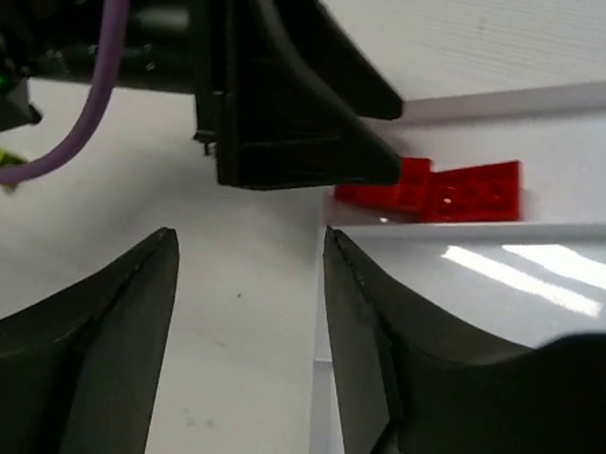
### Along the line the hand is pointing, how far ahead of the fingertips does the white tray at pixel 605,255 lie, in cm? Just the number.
7.4

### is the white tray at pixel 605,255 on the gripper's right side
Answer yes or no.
Yes.

